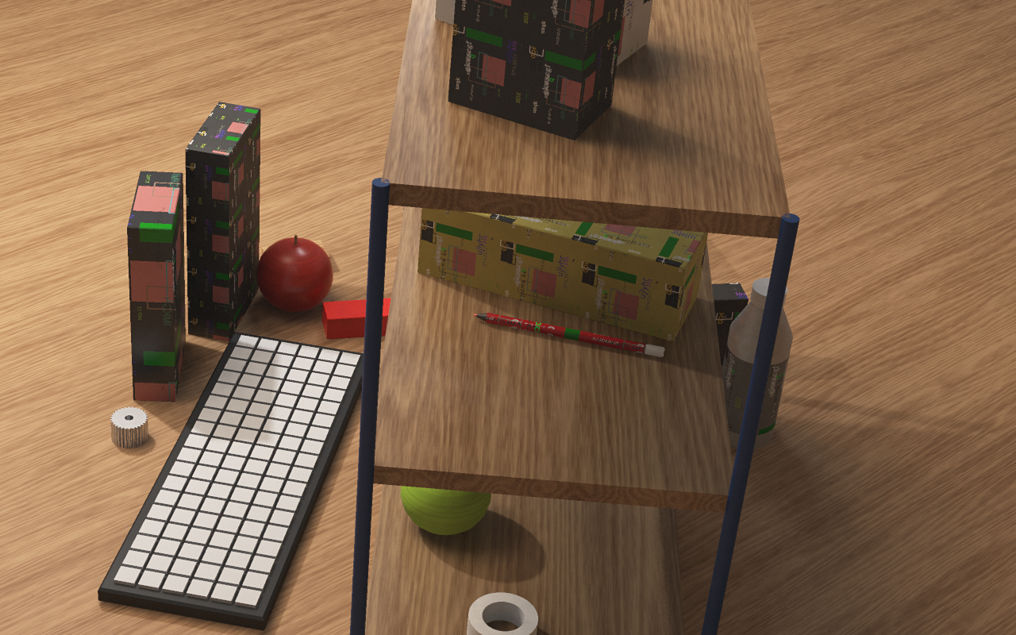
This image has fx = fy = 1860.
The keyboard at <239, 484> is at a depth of 5 feet.
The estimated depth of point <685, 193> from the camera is 4 feet.
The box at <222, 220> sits 5 feet from the camera.
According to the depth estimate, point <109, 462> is 5 feet from the camera.
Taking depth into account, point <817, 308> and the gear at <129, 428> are 2 feet apart.
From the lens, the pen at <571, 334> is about 4 feet away.
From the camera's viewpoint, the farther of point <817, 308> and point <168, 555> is point <817, 308>.
